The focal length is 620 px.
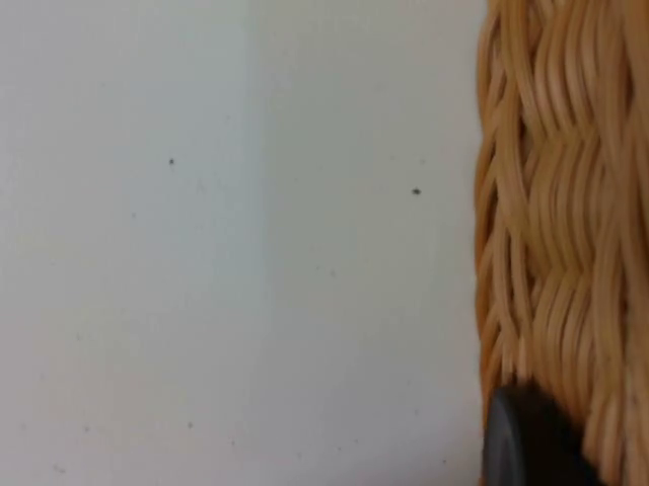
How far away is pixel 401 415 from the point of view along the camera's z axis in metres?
0.128

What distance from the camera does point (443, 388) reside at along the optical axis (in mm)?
131

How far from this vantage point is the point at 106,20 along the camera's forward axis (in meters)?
0.103

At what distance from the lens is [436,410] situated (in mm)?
102

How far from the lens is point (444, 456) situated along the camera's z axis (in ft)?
0.284

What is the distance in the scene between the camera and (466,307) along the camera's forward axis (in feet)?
0.431
